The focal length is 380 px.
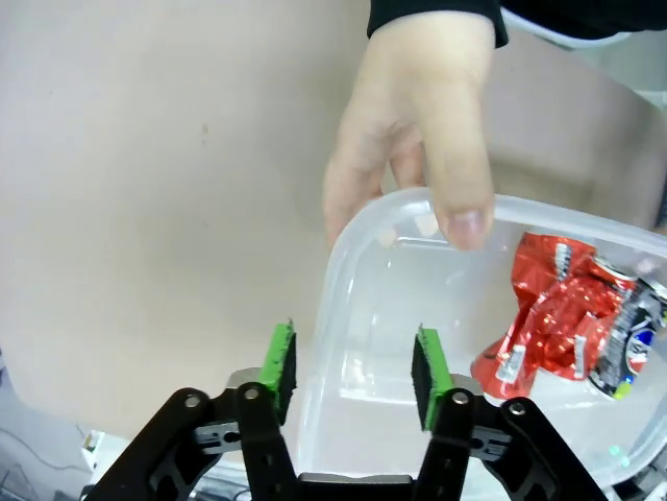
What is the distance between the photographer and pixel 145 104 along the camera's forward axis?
0.307 metres

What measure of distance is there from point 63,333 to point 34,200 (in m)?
0.147

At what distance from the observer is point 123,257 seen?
0.340 meters

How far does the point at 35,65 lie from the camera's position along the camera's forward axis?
26.6 cm

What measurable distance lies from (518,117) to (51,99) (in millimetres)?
454

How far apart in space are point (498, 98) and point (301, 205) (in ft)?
0.701

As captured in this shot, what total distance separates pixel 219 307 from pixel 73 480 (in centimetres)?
210.2

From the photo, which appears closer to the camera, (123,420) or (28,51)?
(28,51)

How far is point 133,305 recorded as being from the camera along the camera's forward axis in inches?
13.88

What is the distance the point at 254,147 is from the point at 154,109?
0.343 feet

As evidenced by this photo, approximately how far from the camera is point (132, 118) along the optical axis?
1.011ft

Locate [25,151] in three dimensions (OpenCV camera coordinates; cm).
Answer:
(-30.6, -10.9, 28.8)

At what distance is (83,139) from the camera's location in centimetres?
30.2

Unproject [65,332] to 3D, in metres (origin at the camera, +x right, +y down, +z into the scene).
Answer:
(-0.287, 0.081, 0.343)

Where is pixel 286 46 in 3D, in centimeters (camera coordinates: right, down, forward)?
(-3.7, -20.1, 32.0)

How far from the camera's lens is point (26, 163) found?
0.291 m

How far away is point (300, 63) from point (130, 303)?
292 mm

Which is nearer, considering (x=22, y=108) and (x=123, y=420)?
(x=22, y=108)

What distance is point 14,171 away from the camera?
0.289 m

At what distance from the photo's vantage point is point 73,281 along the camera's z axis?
0.333 m
